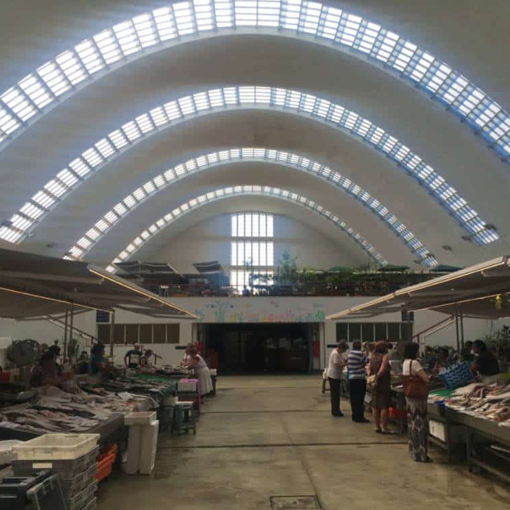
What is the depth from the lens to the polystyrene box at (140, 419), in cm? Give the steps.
Opposite edges: (124, 420), (156, 416)
Real size across the line of sight: about 39.1 cm
Apparent size = sqrt((156 - 124)^2 + (420 - 416)^2) = 32 px
Focal length: about 570 px
Depth = focal length * real size / apparent size = 570 * 39.1 / 32 = 696.5 cm
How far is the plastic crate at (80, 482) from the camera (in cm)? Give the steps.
Opposite edges: (60, 481), (96, 471)
Real size across the line of sight: about 29.0 cm
Apparent size = sqrt((96 - 60)^2 + (481 - 471)^2) = 37 px
Depth = focal length * real size / apparent size = 570 * 29.0 / 37 = 446.8 cm
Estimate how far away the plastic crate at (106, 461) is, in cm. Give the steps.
Opposite edges: (113, 444), (98, 483)
Real size across the line of sight: about 44.6 cm
Apparent size = sqrt((113 - 98)^2 + (483 - 444)^2) = 42 px
Depth = focal length * real size / apparent size = 570 * 44.6 / 42 = 605.3 cm
